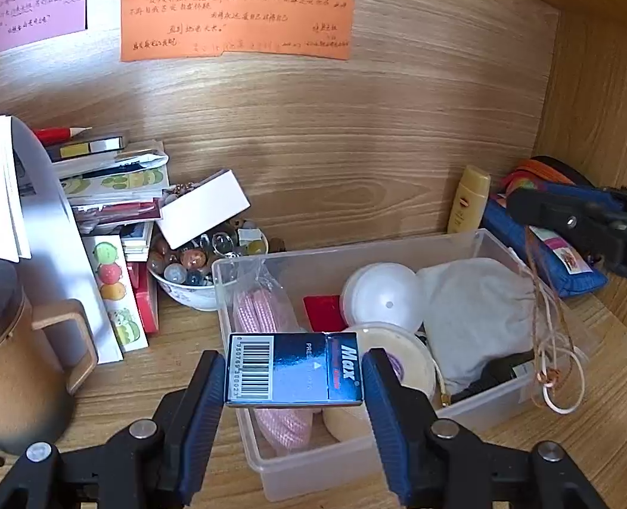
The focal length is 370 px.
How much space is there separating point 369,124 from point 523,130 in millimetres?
255

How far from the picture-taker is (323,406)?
114 mm

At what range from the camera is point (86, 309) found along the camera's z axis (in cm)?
22.4

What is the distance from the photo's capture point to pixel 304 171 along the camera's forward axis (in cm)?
37.0

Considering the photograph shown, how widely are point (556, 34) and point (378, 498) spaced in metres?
0.58

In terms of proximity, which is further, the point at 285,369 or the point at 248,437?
the point at 248,437

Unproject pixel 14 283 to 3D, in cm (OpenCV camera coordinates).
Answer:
(-17.1, 1.5, 15.7)

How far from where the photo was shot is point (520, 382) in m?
0.18

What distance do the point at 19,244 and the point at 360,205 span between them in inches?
13.67

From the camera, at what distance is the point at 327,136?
35.8 centimetres

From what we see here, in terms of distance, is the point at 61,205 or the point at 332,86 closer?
the point at 61,205

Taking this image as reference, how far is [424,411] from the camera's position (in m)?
0.09

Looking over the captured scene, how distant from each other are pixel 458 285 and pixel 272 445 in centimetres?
17.3

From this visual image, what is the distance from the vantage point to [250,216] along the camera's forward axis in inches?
14.71

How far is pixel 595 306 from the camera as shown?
36.9 cm

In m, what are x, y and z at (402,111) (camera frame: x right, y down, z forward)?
(0.097, -0.156, 0.370)

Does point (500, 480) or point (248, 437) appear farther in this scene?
point (248, 437)
